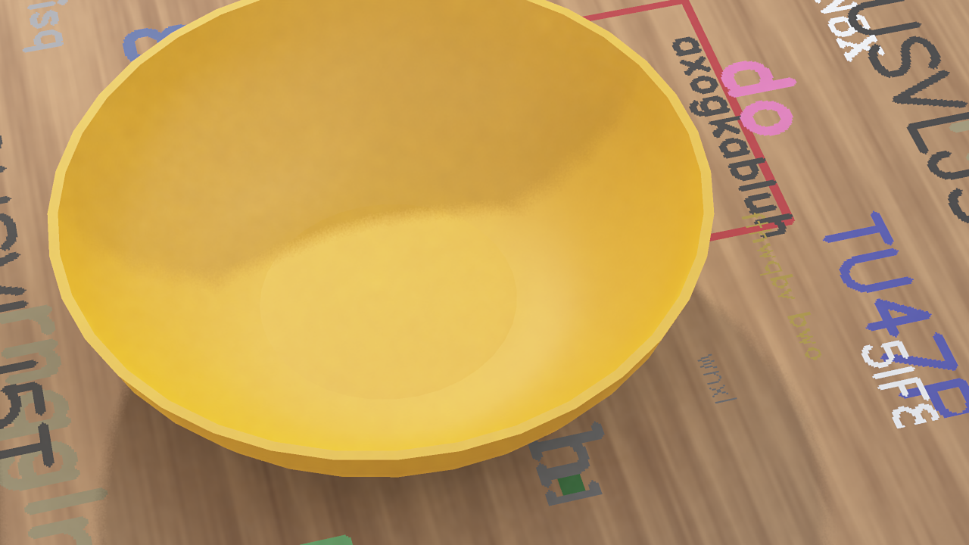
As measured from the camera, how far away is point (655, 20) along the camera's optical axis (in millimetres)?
765

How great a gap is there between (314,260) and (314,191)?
0.093 ft

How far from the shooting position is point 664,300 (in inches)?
25.01

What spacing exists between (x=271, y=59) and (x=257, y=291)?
0.08m

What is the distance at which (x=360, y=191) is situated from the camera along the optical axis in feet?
2.32

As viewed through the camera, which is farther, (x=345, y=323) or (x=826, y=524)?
(x=345, y=323)

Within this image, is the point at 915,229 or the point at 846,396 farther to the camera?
the point at 915,229

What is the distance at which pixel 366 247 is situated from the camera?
2.270ft

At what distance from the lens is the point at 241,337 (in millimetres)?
667

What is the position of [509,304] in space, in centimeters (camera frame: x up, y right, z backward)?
(-1.0, 0.8, -67.5)

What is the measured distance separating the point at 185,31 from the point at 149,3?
9.1 centimetres

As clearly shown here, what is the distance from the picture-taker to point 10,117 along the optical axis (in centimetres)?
73.8

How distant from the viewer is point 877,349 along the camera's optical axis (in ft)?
2.19

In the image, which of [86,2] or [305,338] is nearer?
[305,338]

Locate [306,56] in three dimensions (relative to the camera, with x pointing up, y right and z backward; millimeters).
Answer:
(70, -58, -710)

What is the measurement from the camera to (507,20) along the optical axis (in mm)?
703

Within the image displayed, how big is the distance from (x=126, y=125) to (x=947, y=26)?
286 mm
